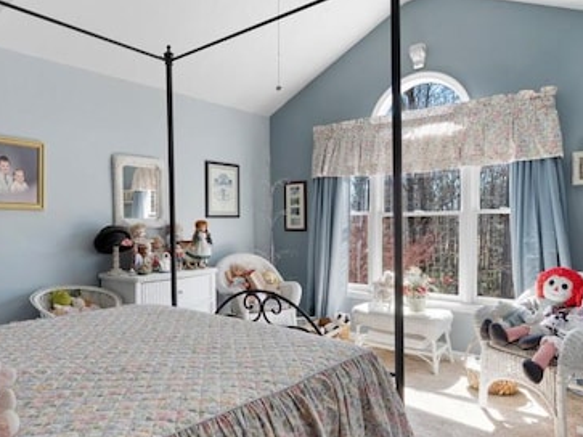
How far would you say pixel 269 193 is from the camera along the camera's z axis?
544cm

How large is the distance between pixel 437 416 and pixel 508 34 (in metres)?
3.02

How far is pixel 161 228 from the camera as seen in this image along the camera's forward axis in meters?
4.18

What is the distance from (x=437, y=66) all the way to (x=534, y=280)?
6.54 ft

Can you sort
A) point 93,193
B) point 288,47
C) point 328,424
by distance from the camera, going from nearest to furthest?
point 328,424, point 93,193, point 288,47

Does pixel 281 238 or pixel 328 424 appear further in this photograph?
pixel 281 238

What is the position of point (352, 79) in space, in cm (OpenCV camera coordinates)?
(59, -141, 489)

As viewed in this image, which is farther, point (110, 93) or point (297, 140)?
point (297, 140)

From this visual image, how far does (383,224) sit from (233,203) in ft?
5.09

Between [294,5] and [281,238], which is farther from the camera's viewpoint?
[281,238]

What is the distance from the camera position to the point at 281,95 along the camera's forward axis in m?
5.19

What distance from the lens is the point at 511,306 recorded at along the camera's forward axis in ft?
10.8

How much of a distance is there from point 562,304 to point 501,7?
8.03 ft

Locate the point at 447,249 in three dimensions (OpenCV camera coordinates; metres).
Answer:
(1.39, 0.29, 4.48)

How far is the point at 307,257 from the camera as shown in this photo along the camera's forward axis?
16.7ft

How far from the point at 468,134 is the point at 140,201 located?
2.84 metres

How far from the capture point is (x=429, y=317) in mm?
3802

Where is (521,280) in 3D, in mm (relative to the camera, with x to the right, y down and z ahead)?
(1761, 484, 3886)

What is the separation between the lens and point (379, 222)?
4.85 metres

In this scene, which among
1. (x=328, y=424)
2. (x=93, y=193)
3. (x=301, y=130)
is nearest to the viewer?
(x=328, y=424)

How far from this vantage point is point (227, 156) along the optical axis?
16.1ft

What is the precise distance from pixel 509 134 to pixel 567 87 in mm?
483

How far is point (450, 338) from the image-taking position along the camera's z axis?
14.0ft
